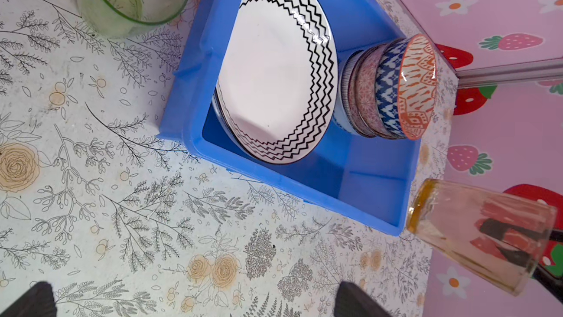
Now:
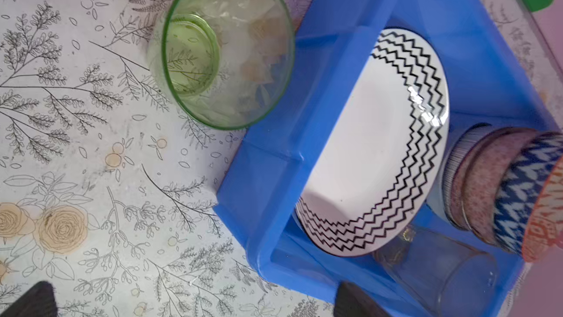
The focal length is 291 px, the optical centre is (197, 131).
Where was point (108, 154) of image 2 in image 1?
[51, 93]
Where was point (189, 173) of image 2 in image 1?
[131, 110]
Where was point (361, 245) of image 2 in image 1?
[289, 156]
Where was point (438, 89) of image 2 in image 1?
[321, 23]
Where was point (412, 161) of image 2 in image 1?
[317, 87]
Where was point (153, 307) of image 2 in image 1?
[115, 244]
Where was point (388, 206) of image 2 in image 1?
[307, 126]
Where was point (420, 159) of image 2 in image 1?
[323, 84]
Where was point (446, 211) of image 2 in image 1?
[351, 123]
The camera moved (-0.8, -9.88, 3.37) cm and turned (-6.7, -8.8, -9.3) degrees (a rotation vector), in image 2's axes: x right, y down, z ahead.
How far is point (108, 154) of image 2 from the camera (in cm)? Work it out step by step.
In image 1: (51, 93)
Lens distortion: small
Without the rotation = (51, 93) rotated by (6.7, 8.8, 9.3) degrees = (110, 42)
Disparity in y = 42 - 154 = -112 px
Pixels from centre = 42 - 131 = -89 px
Depth = (focal length * move down - pixels from centre * move ahead) / disparity = (291 * (-9.88) - (-89) * 3.37) / (-112) = (-2875.08 - (-299.93)) / (-112) = -2575.15 / (-112) = 23.0 cm
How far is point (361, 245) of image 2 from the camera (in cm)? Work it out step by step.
In image 1: (289, 156)
Lens distortion: small, but non-square pixels can throw off triangulation
Estimated depth ≈ 29.9 cm
